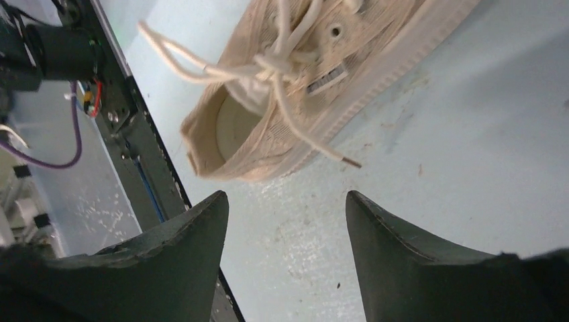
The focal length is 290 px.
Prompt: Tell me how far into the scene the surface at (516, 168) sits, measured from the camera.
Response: 15.7 centimetres

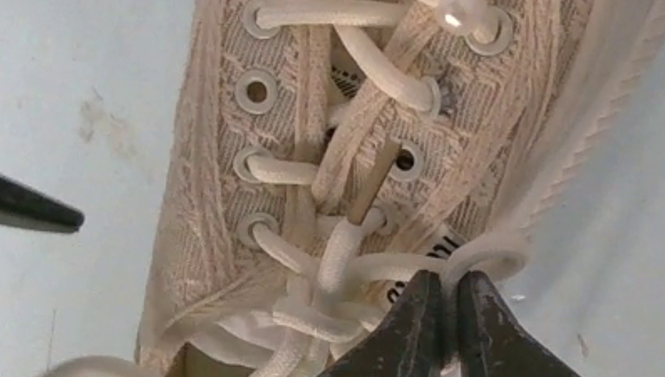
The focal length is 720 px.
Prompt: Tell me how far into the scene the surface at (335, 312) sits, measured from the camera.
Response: 15.3 centimetres

